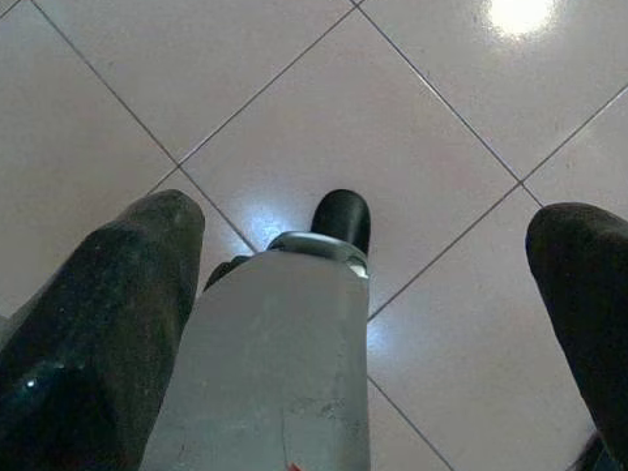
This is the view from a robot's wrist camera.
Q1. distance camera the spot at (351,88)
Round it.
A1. 61 centimetres

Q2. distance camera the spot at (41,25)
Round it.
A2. 63 centimetres

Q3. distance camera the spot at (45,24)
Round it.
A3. 63 centimetres

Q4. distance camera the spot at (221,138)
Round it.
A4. 63 centimetres

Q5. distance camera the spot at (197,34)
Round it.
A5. 62 centimetres

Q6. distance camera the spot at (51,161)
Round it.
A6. 64 centimetres

